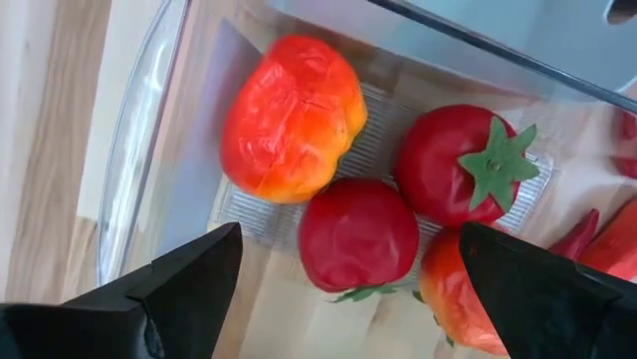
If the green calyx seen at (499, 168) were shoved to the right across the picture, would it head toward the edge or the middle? the edge
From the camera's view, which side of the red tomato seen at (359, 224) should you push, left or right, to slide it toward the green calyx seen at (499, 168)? left
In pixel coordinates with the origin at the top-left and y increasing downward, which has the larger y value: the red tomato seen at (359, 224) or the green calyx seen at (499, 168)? the red tomato
